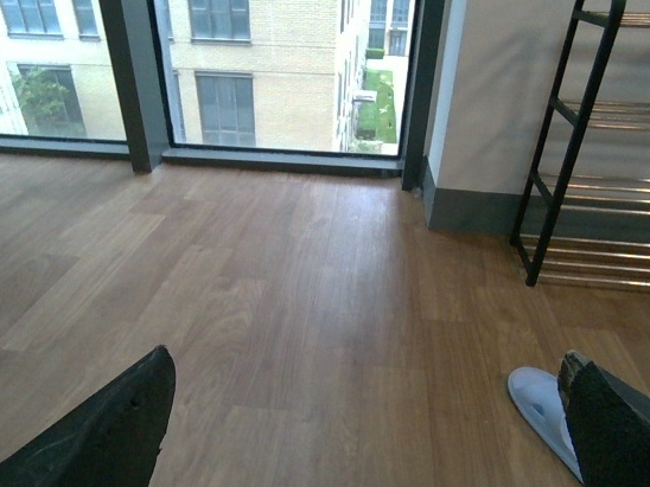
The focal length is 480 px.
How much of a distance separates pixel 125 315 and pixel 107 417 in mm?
909

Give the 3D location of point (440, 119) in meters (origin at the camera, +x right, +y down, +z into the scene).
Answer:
(0.297, -0.319, 1.229)

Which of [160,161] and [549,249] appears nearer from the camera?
[549,249]

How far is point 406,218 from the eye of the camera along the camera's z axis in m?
1.335

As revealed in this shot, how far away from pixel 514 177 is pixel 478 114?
0.188 meters

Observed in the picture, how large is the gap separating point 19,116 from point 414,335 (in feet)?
5.849

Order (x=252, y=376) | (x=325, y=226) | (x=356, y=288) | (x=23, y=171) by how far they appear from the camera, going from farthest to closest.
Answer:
(x=23, y=171), (x=325, y=226), (x=356, y=288), (x=252, y=376)

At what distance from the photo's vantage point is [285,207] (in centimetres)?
137.4

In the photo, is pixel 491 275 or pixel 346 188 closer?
pixel 491 275

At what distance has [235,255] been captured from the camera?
111.7 centimetres

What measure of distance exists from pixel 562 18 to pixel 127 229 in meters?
1.114

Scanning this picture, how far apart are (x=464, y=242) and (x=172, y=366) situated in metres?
1.183

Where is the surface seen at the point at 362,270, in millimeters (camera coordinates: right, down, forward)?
(84, 62, 1070)

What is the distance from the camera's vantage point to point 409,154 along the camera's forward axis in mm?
1466

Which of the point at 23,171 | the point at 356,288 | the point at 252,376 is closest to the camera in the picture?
the point at 252,376

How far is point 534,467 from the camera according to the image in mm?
634

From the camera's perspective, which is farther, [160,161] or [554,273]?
[160,161]

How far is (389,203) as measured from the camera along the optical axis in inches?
56.20

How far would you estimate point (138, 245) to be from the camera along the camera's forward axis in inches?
45.12

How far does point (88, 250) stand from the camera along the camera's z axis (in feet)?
3.682

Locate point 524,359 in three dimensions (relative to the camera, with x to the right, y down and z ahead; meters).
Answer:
(0.347, 0.202, 0.812)

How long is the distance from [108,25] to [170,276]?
900 mm

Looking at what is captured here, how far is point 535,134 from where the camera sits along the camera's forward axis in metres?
1.134
